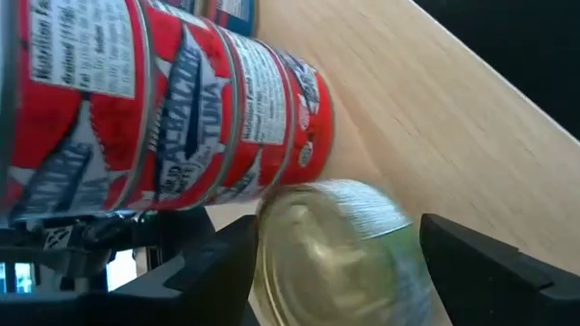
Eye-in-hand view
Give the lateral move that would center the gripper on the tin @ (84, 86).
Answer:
7.1 cm to the left
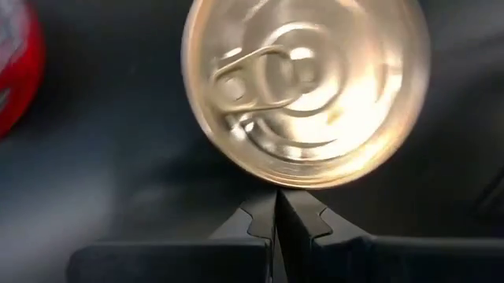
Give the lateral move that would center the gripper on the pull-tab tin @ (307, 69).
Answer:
1.3 cm to the right
